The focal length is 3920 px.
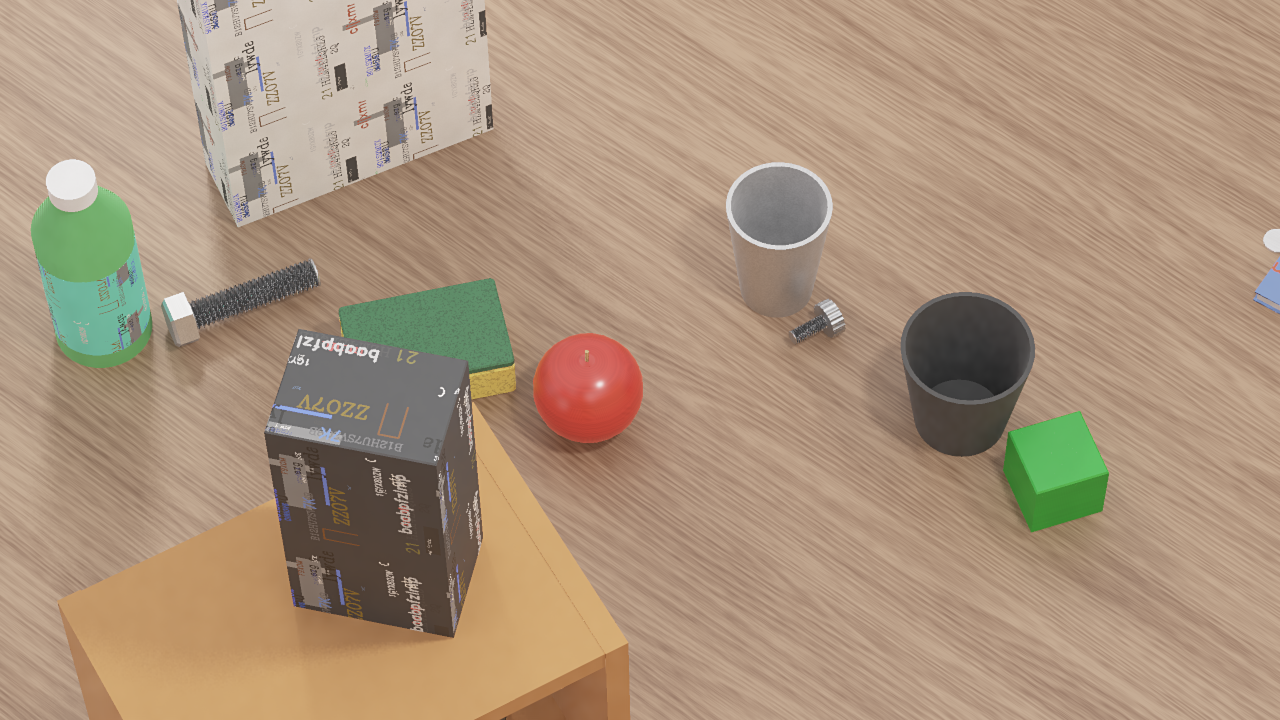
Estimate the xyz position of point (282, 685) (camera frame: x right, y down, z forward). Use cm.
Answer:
(-18.4, 16.7, 201.5)

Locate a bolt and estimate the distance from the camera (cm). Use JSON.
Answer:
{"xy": [822, 322], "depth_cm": 249.9}

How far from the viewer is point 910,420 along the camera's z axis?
8.125 ft

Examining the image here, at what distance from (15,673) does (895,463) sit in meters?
0.560

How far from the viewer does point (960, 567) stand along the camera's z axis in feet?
7.933

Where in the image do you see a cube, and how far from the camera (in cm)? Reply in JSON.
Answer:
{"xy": [1055, 471], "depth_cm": 239.9}

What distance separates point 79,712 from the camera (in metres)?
2.369

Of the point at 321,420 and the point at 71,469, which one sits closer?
the point at 321,420

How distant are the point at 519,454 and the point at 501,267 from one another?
14.3 centimetres

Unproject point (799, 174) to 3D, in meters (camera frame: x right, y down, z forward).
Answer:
(0.101, -0.117, 2.473)

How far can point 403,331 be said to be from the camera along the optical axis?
2.473 meters

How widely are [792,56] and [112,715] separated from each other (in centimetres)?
80.4

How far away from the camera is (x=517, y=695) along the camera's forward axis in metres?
2.010

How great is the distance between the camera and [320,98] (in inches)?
98.08

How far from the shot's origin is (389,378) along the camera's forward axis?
1.911 m

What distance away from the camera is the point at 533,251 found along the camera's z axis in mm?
2550

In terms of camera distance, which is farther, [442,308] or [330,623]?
[442,308]

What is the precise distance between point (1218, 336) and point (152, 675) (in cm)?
81.1

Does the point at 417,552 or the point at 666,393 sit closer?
the point at 417,552
